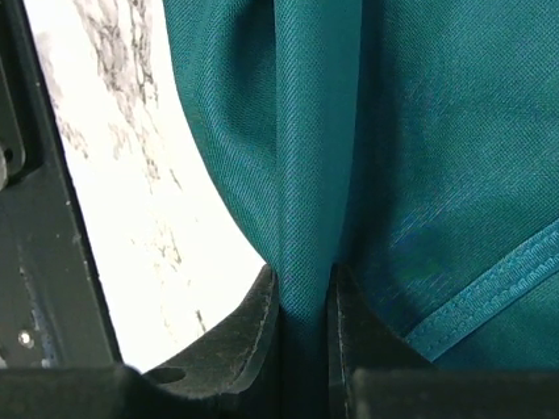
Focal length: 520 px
**Need depth of the surface at [478, 80] from the camera.
(a) 0.114 meters
(b) 0.065 meters
(c) 0.200 meters
(d) 0.351 meters**
a

**Is the surface at [387, 53] nearer to the camera than the surface at [547, 175], or the other way round?
(a) the surface at [387, 53]
(b) the surface at [547, 175]**
b

**Tell me how far into the scene the surface at [251, 174] sits, measured from the camera.
(a) 0.282 meters
(b) 0.123 meters
(c) 0.186 meters
(d) 0.426 meters**
b

**What depth would a depth sensor at the camera report for the surface at [487, 57]?
(a) 0.213 meters
(b) 0.112 meters**
b

**Checking: how far is the surface at [351, 188] from my camera right now?
(a) 0.060 meters
(b) 0.090 meters
(c) 0.135 meters**
c

**How far into the scene is the surface at [461, 275], counting from the camera?
(a) 0.042 meters
(b) 0.125 meters
(c) 0.073 meters**
b

